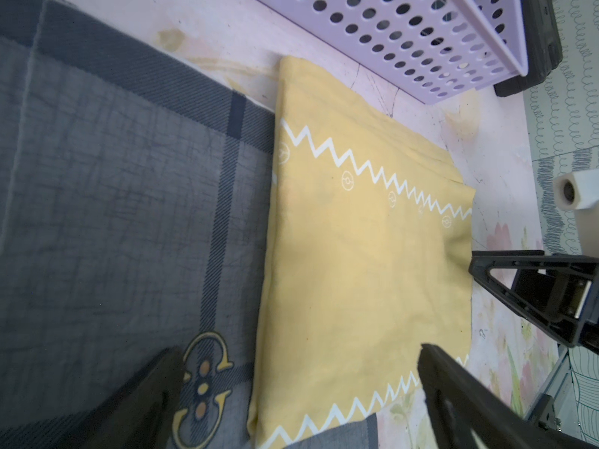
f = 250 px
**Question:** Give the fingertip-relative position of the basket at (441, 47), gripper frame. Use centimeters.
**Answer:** 10.5 to the right, 11.0 up, 16.0 forward

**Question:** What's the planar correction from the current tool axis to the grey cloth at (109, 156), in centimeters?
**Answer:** 7.1 to the left, 6.6 up

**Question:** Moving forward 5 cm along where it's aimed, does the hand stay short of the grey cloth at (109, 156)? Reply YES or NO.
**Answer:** NO

